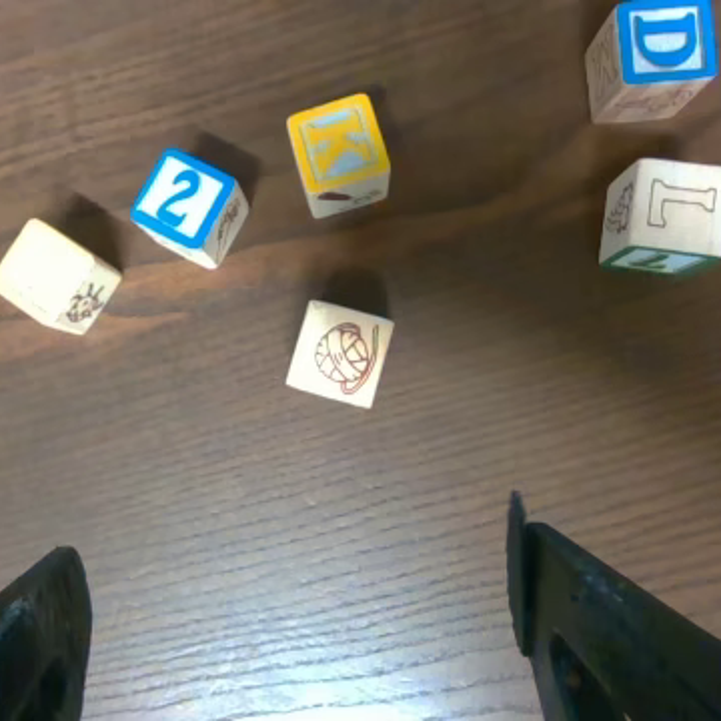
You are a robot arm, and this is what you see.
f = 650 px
how wide would u say the pale-topped wooden cube at column 341, row 349 is
I need it in meters. Number only. -> 0.030
